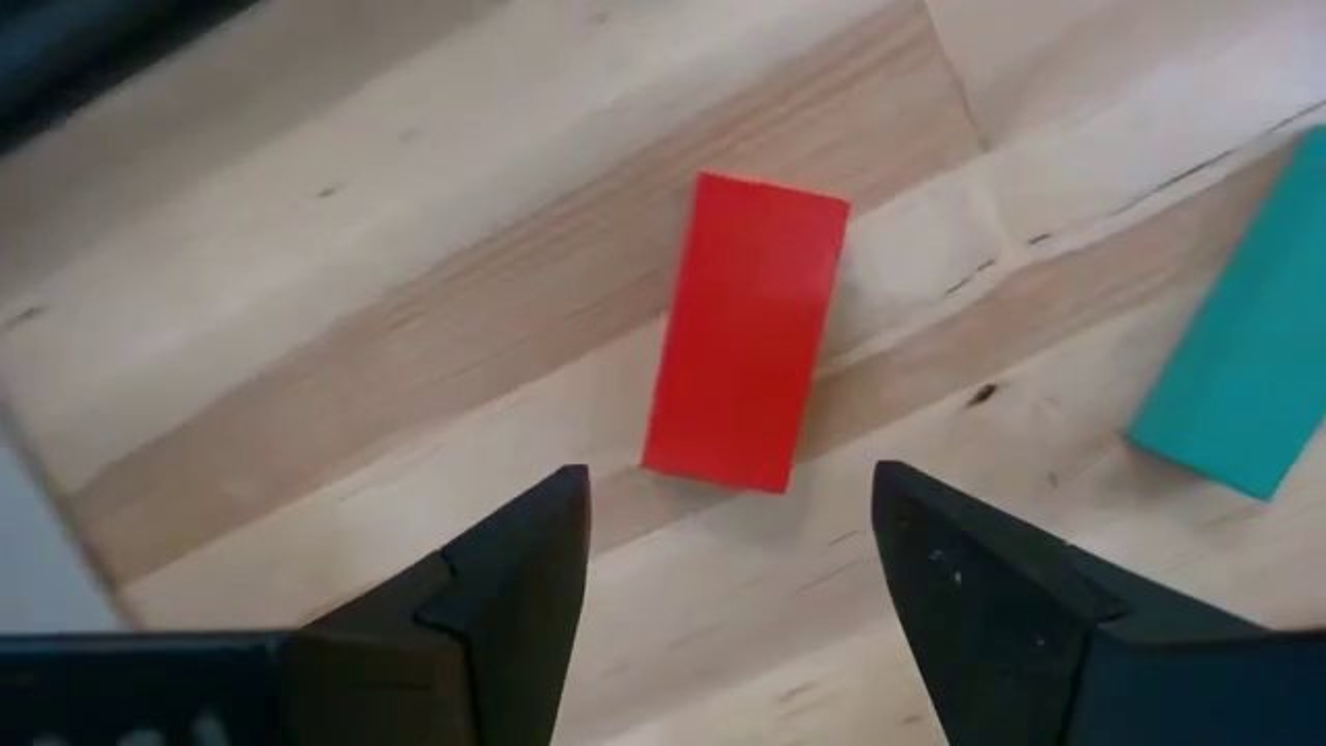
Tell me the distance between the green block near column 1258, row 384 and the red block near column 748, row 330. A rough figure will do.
Taking depth into account, the green block near column 1258, row 384 and the red block near column 748, row 330 are 4 inches apart.

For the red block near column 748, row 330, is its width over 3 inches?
No

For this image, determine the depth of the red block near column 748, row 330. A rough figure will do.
The red block near column 748, row 330 is at a depth of 5 inches.

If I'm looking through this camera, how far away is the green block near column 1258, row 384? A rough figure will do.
The camera's distance to the green block near column 1258, row 384 comes out to 6 inches.

